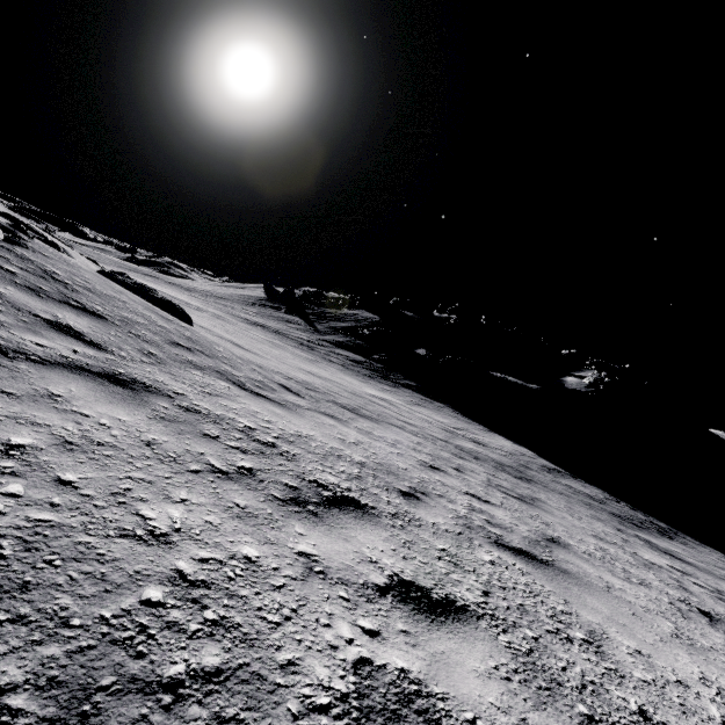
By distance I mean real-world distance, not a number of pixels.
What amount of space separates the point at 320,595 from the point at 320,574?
0.16 metres

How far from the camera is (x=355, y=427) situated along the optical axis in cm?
715

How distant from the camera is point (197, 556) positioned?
5.41ft

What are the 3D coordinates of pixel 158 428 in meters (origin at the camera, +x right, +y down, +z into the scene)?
(-1.49, 0.49, 2.71)

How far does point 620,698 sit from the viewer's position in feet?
6.94

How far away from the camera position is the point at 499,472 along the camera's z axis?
11.1 m

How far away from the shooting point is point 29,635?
1.03 metres

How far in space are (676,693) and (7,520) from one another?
3.96 m

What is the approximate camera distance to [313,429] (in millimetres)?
5064

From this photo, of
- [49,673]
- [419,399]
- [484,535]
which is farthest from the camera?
[419,399]

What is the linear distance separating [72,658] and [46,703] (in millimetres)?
122

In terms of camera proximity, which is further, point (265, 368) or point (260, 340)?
point (260, 340)

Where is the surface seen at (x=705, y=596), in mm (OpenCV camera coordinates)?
(5992, 4102, 6488)

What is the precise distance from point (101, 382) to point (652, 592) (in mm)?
7066

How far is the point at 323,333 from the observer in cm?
3915

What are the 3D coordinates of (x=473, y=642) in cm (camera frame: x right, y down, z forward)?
(60, 152, 201)

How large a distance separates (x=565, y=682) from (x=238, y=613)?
73.3 inches

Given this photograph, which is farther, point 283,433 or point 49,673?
point 283,433

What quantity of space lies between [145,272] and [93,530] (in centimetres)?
5285

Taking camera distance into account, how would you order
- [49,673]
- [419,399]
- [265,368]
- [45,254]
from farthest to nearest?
1. [419,399]
2. [265,368]
3. [45,254]
4. [49,673]

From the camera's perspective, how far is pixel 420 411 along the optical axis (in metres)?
21.6

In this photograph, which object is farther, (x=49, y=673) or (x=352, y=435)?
(x=352, y=435)

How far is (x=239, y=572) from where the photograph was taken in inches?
66.0
